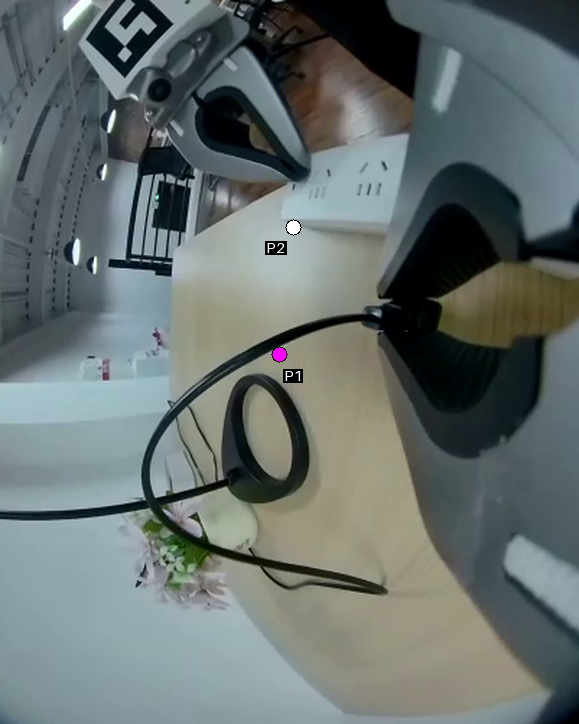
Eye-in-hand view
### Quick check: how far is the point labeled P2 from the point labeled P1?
Straight line: 0.132 metres.

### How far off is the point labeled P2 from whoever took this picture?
The depth is 0.193 metres.

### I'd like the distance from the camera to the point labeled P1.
The depth is 0.230 metres.

